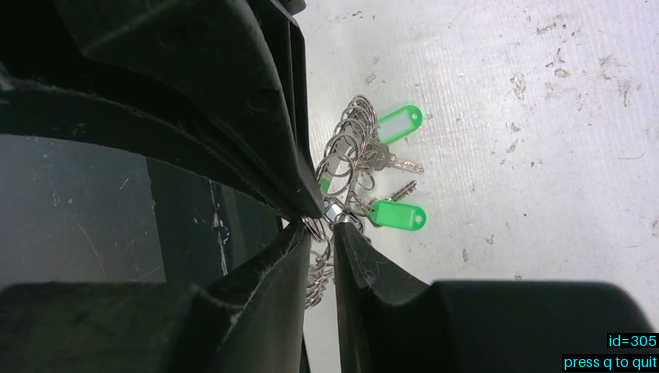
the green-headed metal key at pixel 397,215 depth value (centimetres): 29.2
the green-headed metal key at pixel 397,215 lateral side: right
